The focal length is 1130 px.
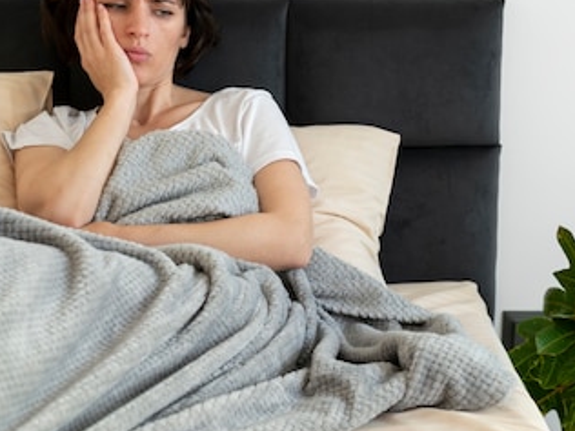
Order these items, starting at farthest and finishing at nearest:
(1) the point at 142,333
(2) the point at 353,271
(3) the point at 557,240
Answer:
(3) the point at 557,240 → (2) the point at 353,271 → (1) the point at 142,333

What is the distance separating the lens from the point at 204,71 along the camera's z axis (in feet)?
6.84

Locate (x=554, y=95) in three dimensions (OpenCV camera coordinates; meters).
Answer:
(0.52, -0.24, 2.22)

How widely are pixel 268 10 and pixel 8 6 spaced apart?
1.56 feet

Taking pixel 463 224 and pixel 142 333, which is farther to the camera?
pixel 463 224

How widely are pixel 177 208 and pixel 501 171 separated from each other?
0.83m

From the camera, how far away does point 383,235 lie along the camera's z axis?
213 centimetres

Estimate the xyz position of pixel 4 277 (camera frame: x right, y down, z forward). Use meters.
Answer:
(-0.32, 0.07, 1.28)

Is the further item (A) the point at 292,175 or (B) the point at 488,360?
(A) the point at 292,175

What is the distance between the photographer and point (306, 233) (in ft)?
5.62

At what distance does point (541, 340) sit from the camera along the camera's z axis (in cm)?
184

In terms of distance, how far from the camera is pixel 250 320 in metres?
1.47

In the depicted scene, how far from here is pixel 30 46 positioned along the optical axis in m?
2.05

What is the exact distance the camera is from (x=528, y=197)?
226cm

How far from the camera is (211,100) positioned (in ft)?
6.36

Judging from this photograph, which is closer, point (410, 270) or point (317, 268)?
point (317, 268)

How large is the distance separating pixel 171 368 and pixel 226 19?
904 mm

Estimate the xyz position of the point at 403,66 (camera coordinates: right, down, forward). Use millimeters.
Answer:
(212, -274, 2071)

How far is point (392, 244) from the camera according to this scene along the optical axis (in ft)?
6.97

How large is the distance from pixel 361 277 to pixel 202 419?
19.2 inches

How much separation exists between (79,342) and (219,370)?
184 millimetres

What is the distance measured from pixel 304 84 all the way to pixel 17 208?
58 centimetres

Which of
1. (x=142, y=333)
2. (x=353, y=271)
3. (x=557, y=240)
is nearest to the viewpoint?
(x=142, y=333)
